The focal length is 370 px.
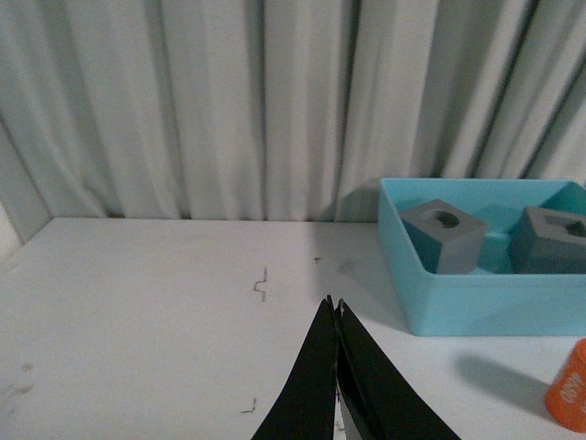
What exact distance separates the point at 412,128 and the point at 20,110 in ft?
1.874

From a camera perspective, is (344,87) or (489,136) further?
(489,136)

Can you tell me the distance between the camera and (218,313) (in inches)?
18.57

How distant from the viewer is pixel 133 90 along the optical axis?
505 mm

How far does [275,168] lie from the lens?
0.579 metres

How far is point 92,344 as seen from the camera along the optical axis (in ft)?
1.406

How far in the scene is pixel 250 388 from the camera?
15.03 inches

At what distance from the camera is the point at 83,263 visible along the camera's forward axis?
21.70 inches

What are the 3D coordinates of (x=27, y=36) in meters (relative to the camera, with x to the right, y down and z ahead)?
(-0.348, -0.247, 0.475)

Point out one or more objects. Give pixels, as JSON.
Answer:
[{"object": "box", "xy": [475, 303]}]

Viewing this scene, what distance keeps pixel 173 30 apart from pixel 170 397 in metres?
0.433

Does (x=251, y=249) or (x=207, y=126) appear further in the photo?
(x=251, y=249)

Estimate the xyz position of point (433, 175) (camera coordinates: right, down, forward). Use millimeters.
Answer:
(233, -82, 604)

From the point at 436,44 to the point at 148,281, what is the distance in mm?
514

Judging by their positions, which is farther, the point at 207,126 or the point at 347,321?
the point at 207,126

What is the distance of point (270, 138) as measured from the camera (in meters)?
0.550

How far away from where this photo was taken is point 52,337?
0.436 metres

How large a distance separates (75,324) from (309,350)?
47.7cm
